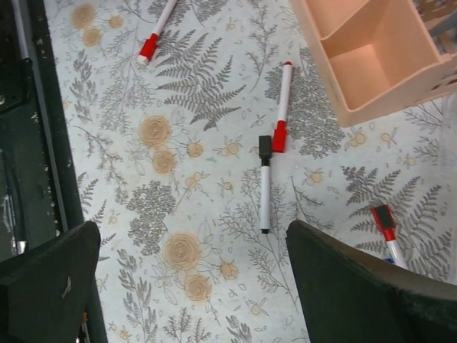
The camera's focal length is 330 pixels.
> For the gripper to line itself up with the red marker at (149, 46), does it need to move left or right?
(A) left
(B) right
A
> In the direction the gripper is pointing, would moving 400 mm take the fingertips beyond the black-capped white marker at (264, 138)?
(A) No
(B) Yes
B
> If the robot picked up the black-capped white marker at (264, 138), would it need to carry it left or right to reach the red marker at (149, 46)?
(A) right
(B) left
B
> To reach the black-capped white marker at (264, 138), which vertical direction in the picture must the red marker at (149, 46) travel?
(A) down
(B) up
A
